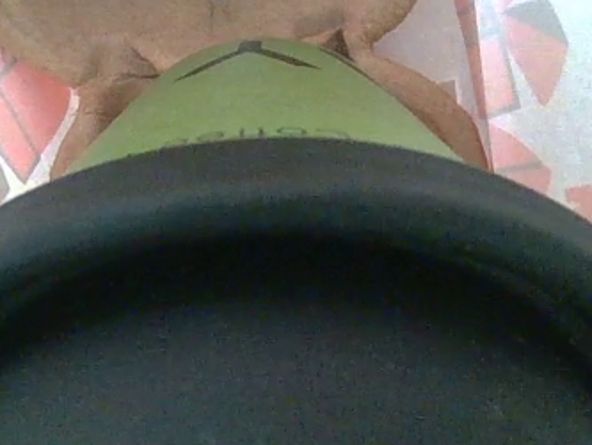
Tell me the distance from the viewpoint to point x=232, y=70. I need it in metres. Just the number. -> 0.128
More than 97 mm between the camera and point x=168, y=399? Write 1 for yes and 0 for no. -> 0
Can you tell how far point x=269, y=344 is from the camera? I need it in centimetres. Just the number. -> 5.9
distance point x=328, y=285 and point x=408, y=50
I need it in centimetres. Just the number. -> 15.2
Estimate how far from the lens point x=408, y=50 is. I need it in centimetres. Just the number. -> 20.3
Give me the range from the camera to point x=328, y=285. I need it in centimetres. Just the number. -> 6.5
